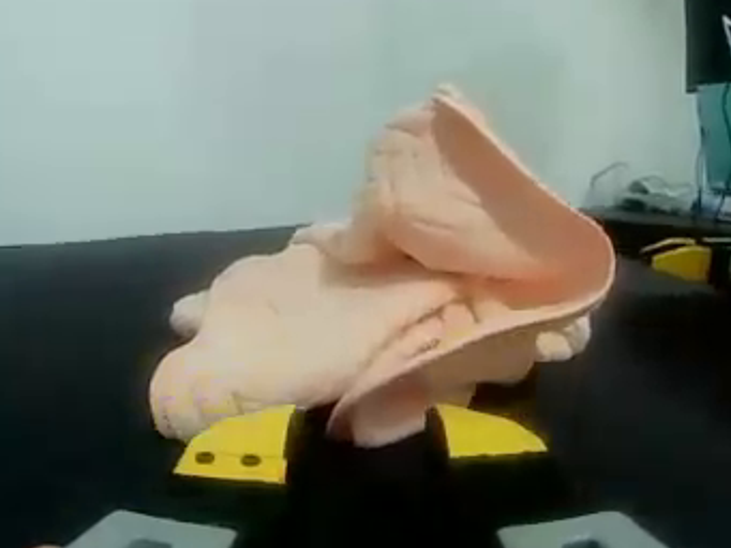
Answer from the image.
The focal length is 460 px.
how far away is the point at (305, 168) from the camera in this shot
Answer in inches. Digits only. 27.6
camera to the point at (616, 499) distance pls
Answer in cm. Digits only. 12.5
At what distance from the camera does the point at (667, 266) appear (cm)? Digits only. 29.5
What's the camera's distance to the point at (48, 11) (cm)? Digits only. 38.8
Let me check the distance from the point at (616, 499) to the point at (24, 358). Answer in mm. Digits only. 271
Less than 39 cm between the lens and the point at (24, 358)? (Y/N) Y.
